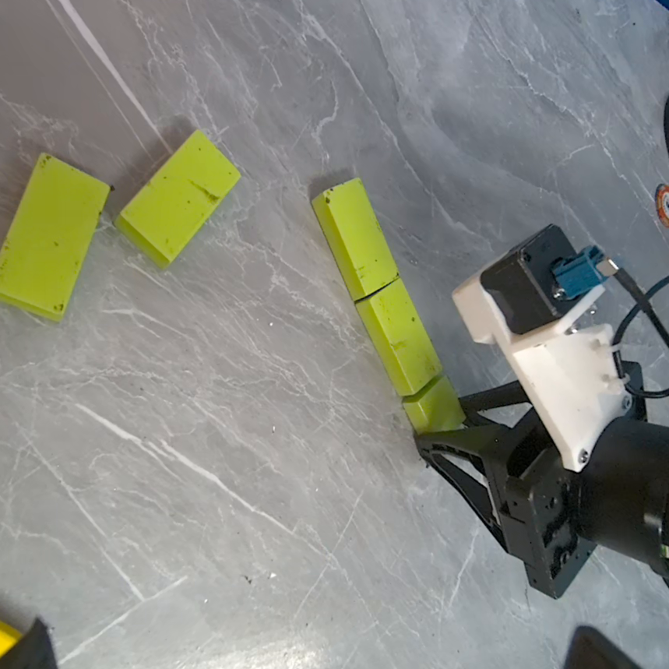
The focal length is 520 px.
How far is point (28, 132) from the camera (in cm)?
23.0
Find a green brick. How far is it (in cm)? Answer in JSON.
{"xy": [344, 211], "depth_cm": 29.7}
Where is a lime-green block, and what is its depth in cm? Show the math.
Position in the image: (54, 224)
Endpoints: (22, 307), (74, 168)
Size in the image = √((74 - 22)² + (307 - 168)²) = 148 px
Real size ≈ 6.0 cm
Distance from the camera = focal length × real size / size in the image = 520 × 6.0 / 148 = 21.1 cm
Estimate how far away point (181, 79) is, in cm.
27.0
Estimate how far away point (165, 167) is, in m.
0.25
